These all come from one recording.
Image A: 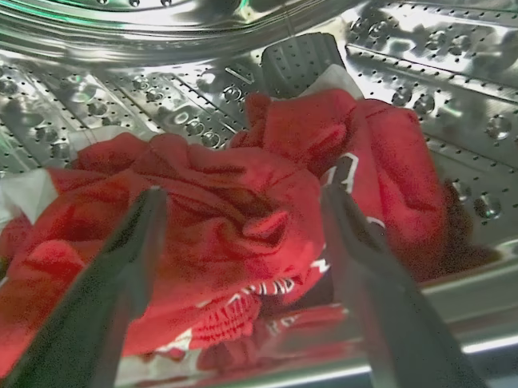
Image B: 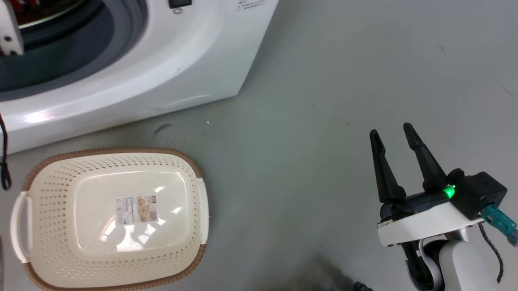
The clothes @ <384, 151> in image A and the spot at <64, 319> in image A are 0.177 m apart.
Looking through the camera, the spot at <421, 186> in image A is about 0.199 m away.
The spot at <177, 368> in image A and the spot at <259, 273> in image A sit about 0.047 m from each other.
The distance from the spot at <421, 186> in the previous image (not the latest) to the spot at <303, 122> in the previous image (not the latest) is 0.068 m.
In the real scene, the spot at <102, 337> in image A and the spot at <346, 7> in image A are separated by 0.345 m, point to point.
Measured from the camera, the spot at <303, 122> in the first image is 0.206 m away.
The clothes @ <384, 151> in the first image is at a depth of 0.209 m.
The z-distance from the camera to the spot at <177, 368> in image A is 0.149 m.
